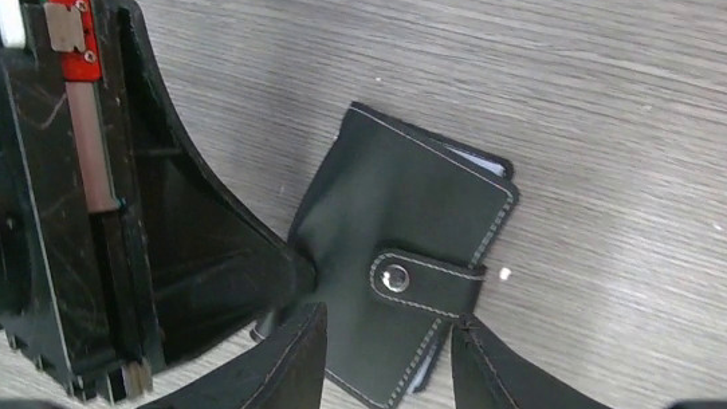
- Fingertips to the card holder @ 404,208: how far?
[A] 0.07 m [B] 0.05 m
- [A] 0.07 m
